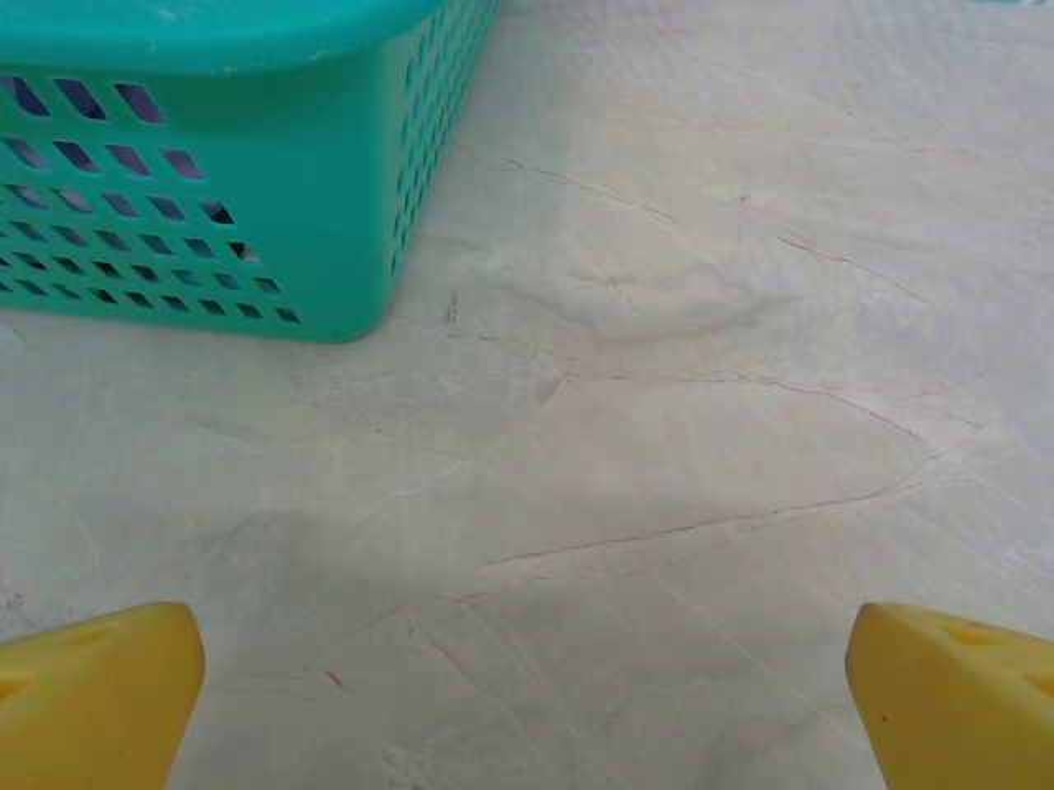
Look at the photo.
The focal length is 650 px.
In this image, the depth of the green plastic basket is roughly 12.0 centimeters.
